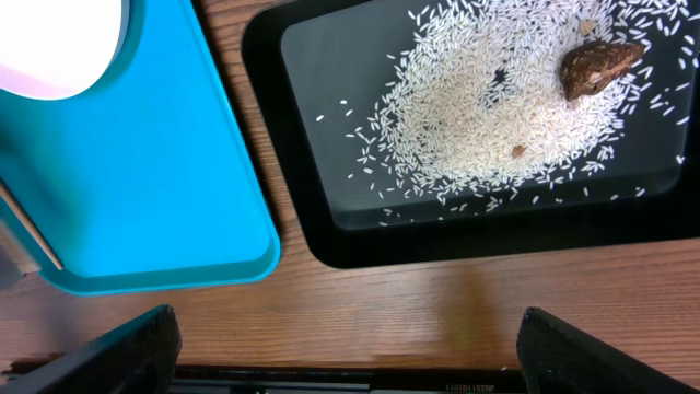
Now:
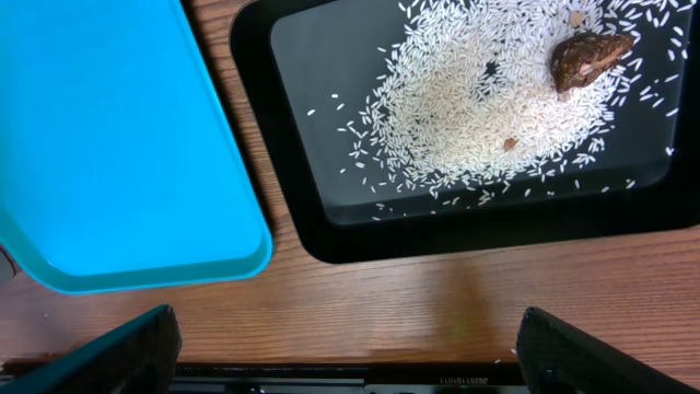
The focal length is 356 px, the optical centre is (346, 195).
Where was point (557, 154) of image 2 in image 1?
[565, 162]
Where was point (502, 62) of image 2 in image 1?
[511, 70]
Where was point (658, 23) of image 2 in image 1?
[669, 32]
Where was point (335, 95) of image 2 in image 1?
[344, 101]
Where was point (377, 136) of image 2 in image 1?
[386, 142]
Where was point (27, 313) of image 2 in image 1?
[37, 313]
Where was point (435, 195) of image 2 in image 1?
[443, 201]
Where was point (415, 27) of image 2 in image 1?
[424, 35]
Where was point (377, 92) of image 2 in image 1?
[386, 98]
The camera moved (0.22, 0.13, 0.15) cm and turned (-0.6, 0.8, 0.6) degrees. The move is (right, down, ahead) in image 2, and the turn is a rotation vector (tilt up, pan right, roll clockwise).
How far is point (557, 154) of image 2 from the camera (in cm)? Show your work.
Same point in image 1: (565, 162)
Lens distortion: small
With the camera's turn undone = (565, 162) rotated by (0.6, -0.8, -0.6) degrees = (558, 156)
Shift in y = 156 - 154 = 2 px, too small to triangulate
Estimated depth ≈ 24.6 cm
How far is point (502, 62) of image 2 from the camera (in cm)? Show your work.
Same point in image 1: (511, 70)
Lens distortion: small
With the camera's turn undone = (511, 70) rotated by (0.6, -0.8, -0.6) degrees = (504, 65)
Shift in y = 65 - 62 = 3 px, too small to triangulate
Estimated depth ≈ 22.4 cm
